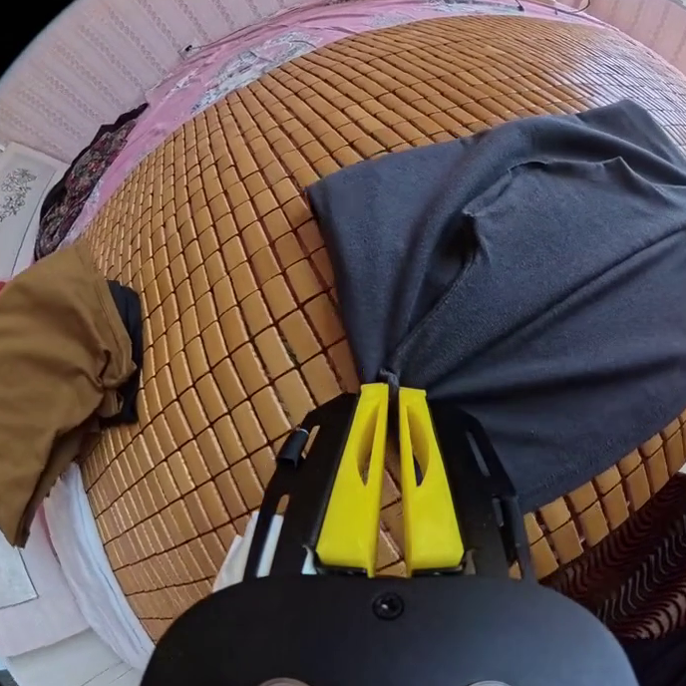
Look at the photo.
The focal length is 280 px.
Query: Would you say point x=375, y=150 is behind point x=595, y=235, depth-wise, from the camera's view? Reply YES or NO.
Result: YES
Query: I want to know how far the bamboo mat located at x=246, y=226 is from the camera. (in inches)
It may not be in the frame, in which case answer 'null'.
Result: 10.8
